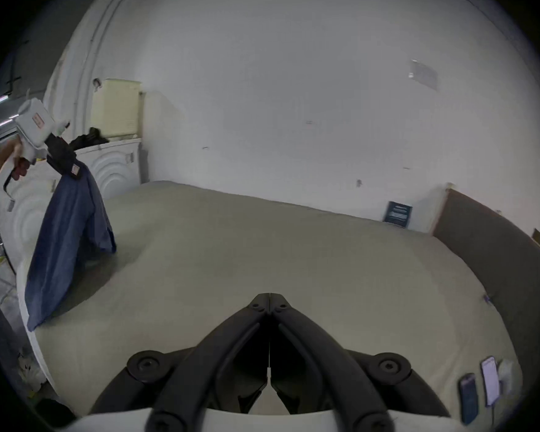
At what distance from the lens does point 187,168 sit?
44.67 inches

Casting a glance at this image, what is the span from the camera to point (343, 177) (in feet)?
2.962

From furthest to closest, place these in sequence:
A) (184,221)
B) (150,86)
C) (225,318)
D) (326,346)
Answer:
1. (150,86)
2. (184,221)
3. (225,318)
4. (326,346)

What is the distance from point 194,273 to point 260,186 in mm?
731

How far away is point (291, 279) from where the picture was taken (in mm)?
431

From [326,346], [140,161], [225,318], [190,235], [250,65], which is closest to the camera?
[326,346]

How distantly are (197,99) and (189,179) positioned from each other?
0.565 metres

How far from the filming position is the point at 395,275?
0.443 m

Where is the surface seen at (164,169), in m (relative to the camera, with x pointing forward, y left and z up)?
(1.191, 0.830, 0.365)

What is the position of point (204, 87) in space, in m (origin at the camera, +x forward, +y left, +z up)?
(0.889, 0.427, 0.837)

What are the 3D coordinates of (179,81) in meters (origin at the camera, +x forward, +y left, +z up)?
(0.899, 0.655, 0.968)

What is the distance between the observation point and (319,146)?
2.881 ft

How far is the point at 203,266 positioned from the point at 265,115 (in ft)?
2.783

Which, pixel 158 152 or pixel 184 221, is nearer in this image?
pixel 184 221

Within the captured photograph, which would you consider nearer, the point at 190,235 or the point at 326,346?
the point at 326,346

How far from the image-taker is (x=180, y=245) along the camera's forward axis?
0.505m

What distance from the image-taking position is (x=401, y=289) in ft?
1.262

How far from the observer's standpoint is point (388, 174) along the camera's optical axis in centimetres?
82.6

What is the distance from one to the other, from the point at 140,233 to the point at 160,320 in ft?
1.299

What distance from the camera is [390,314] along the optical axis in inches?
12.31

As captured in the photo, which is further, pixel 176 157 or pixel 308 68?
pixel 176 157

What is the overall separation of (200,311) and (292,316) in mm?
315

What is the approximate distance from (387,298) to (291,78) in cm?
107.7
